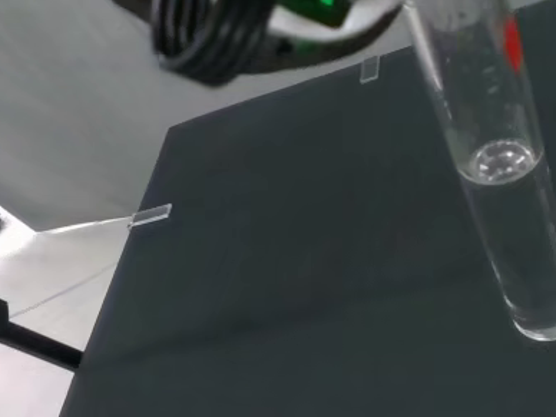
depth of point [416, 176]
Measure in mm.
717
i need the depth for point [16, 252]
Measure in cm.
239.4
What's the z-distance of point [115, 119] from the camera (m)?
1.871
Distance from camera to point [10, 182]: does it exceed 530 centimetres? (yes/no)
no
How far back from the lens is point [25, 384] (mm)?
1937
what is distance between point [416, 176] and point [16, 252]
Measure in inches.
73.9
